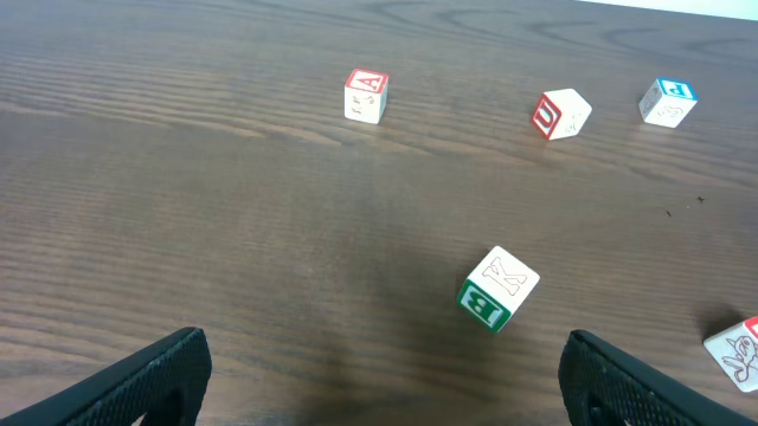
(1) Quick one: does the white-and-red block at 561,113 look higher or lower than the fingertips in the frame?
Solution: Higher.
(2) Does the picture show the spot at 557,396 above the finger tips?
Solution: No.
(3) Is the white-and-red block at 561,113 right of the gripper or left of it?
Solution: Right.
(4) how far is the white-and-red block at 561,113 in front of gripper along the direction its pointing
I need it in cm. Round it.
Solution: About 24 cm.
